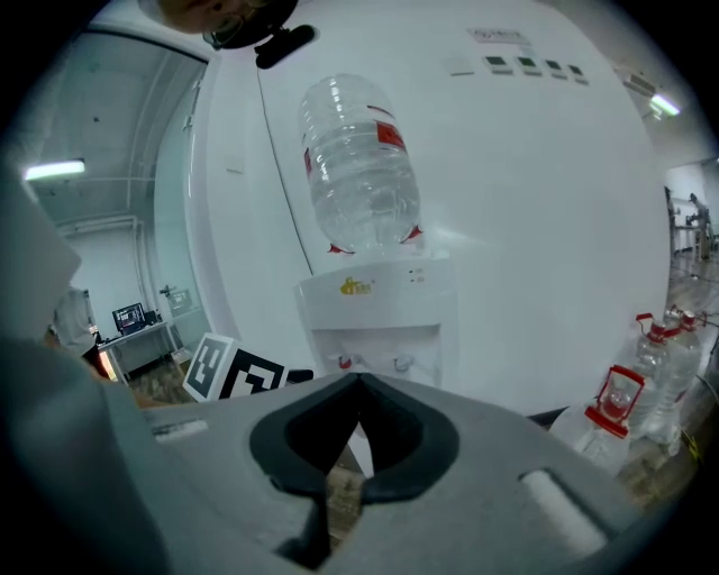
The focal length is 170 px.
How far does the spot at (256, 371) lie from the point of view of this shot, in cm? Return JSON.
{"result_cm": 13.5}
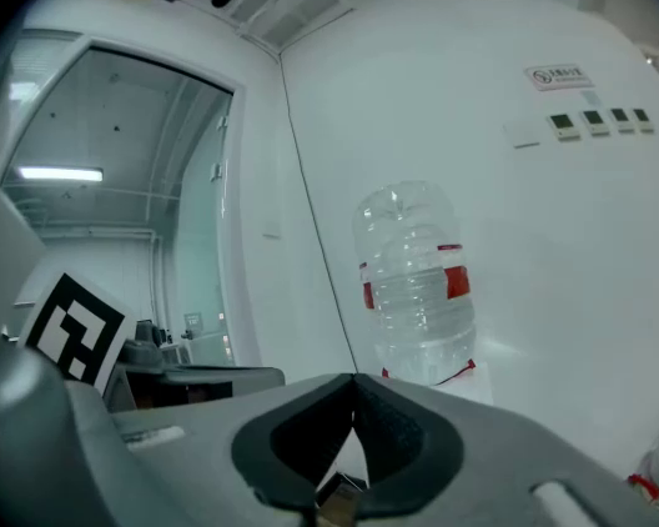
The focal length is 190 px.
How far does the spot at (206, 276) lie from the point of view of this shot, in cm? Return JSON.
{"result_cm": 87.2}
